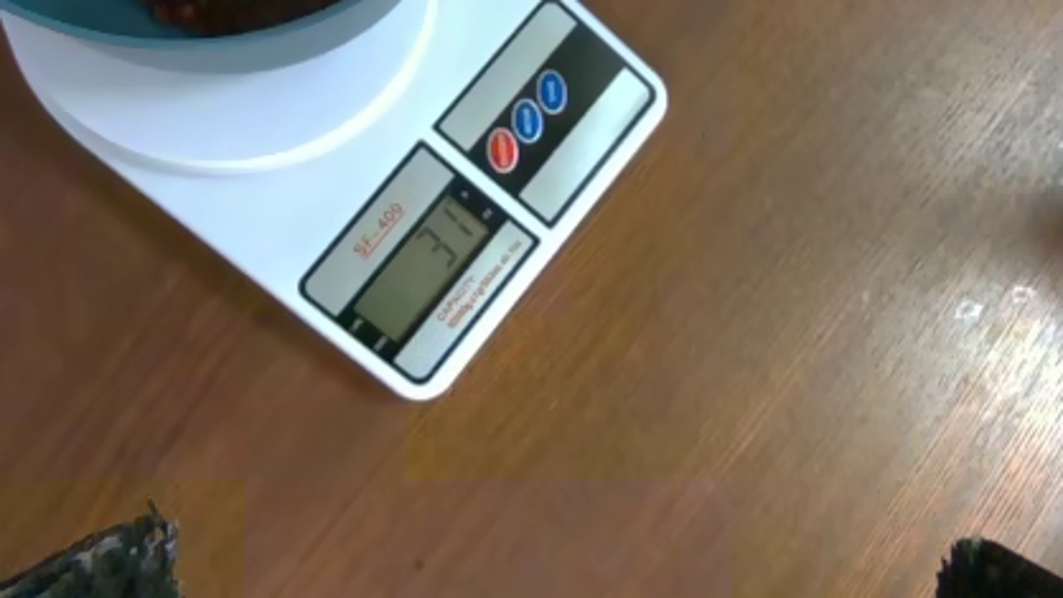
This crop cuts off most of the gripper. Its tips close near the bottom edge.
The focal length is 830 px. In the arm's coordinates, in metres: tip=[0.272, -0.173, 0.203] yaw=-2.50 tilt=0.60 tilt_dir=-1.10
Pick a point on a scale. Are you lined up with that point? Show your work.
Scale: pixel (385, 171)
Going straight down, the gripper lands at: (497, 456)
Error right in the image ≈ -0.042 m
Error up in the image ≈ 0.099 m
Image right, in the arm's axes = (cos(yaw), sin(yaw)) = (cos(-2.50), sin(-2.50)) = (-0.801, -0.598)
Image up, in the arm's axes = (-sin(yaw), cos(yaw)) = (0.598, -0.801)
Move = error right × image right + error up × image up = -0.042 × (-0.801, -0.598) + 0.099 × (0.598, -0.801) = (0.093, -0.054) m
Goal = tip + move = (0.272, -0.173) + (0.093, -0.054) = (0.365, -0.227) m
Length of the move = √(0.093² + (-0.054)²) = 0.108 m
Lined up (within 0.02 m)? 0.108 ≥ 0.02, so no
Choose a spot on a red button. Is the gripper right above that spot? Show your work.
Red button: pixel (504, 146)
Going straight down, the gripper lands at: (497, 456)
Error right in the image ≈ -0.001 m
Error up in the image ≈ 0.111 m
Image right, in the arm's axes = (cos(yaw), sin(yaw)) = (cos(-2.50), sin(-2.50)) = (-0.801, -0.598)
Image up, in the arm's axes = (-sin(yaw), cos(yaw)) = (0.598, -0.801)
Move = error right × image right + error up × image up = -0.001 × (-0.801, -0.598) + 0.111 × (0.598, -0.801) = (0.067, -0.088) m
Goal = tip + move = (0.272, -0.173) + (0.067, -0.088) = (0.339, -0.261) m
Length of the move = √(0.067² + (-0.088)²) = 0.111 m
Lined up (within 0.02 m)? 0.111 ≥ 0.02, so no
